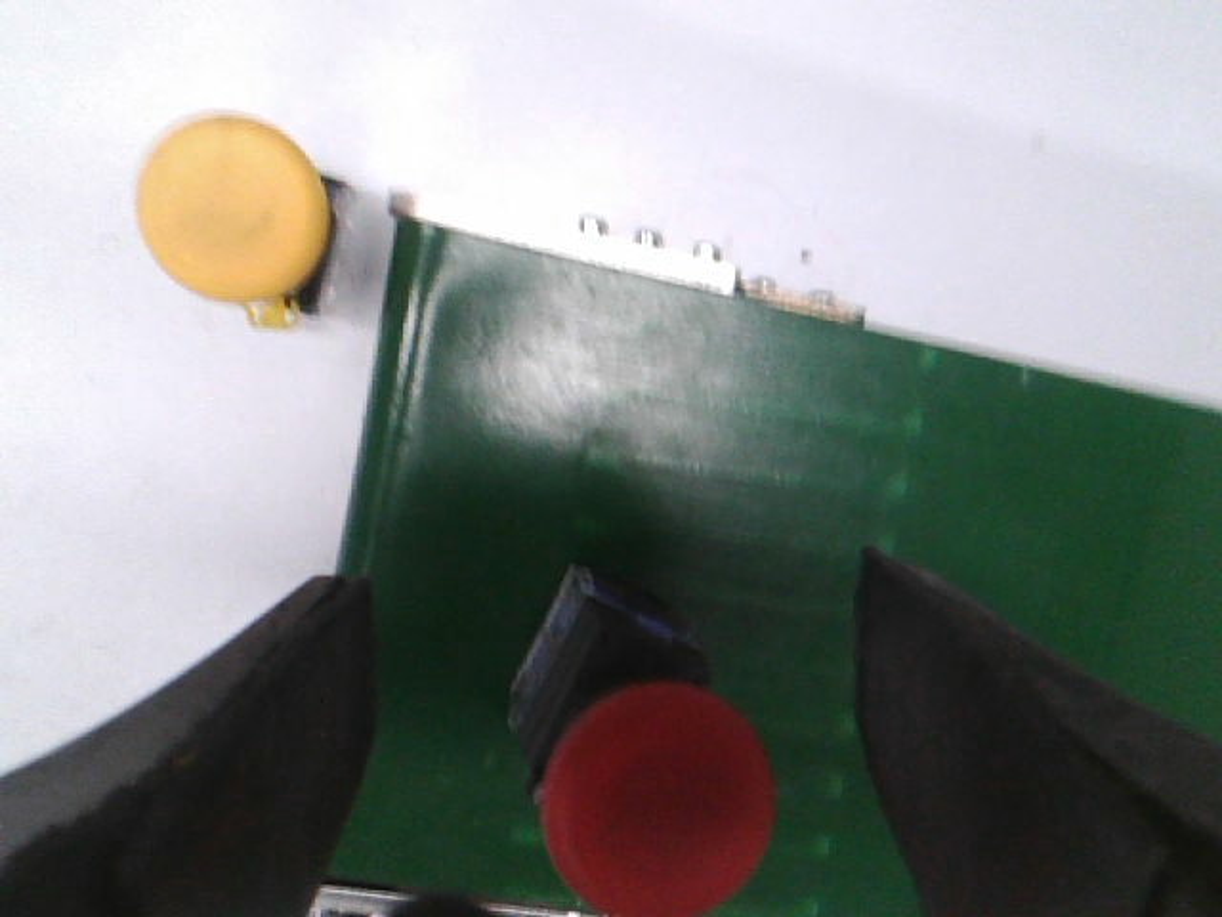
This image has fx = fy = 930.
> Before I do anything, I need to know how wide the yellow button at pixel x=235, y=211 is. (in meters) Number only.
0.038
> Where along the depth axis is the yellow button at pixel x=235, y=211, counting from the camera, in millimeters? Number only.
200
